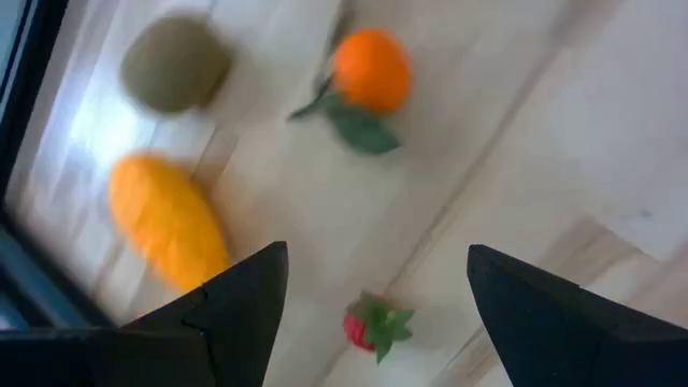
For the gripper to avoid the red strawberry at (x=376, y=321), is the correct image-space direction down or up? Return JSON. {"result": "up"}
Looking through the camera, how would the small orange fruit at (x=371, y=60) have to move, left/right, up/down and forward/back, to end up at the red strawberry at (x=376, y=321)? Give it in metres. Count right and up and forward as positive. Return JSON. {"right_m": 0.005, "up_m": -0.142, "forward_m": 0.025}
